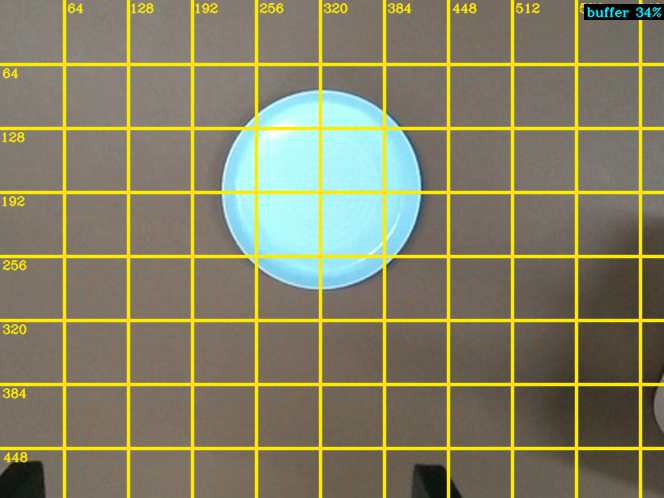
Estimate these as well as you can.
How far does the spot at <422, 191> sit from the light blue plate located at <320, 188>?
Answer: 3.8 inches
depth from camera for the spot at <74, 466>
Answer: 25.6 inches
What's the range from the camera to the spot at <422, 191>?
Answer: 23.9 inches
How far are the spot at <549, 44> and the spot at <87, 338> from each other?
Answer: 20.9 inches
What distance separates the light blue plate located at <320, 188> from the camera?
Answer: 23.6 inches
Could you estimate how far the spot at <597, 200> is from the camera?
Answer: 23.9 inches
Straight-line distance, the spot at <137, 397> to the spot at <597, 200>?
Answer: 19.5 inches
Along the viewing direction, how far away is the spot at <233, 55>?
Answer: 23.2 inches
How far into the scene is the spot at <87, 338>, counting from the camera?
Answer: 24.8 inches
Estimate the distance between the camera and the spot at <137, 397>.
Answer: 25.1 inches
